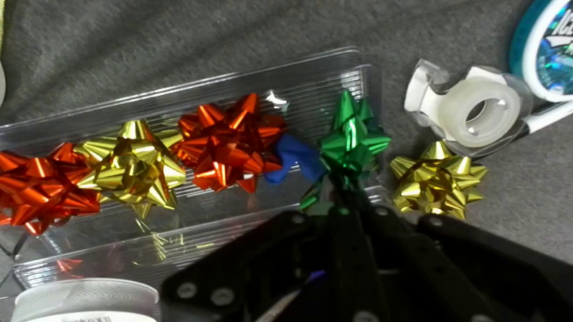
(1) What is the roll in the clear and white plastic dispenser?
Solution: Tape
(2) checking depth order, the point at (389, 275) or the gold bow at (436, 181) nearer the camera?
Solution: Of the point at (389, 275) and the gold bow at (436, 181), the camera is closer to the point at (389, 275).
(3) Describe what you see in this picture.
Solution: Your dark gripper is at a shiny green bow over a clear plastic tray with red and gold bows, on a grey cloth surface with a tape dispenser and another gold bow nearby.
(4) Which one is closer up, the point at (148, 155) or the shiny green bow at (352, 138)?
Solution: The nearer to the camera, of the point at (148, 155) and the shiny green bow at (352, 138), is the shiny green bow at (352, 138).
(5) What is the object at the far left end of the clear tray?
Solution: A shiny red bow
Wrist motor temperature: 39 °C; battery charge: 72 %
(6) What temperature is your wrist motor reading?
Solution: 39 °C
